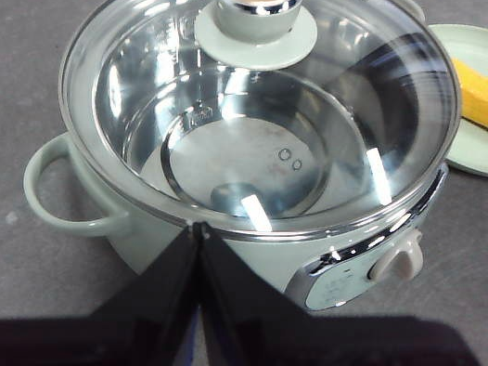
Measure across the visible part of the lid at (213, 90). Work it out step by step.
True size ≈ 23.1 cm
Edge pixels: (63, 72), (456, 121)
Size in the image = √((456 - 63)² + (121 - 72)²) = 396 px
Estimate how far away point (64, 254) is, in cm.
34.5
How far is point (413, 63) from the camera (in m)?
0.269
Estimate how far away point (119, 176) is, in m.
0.221
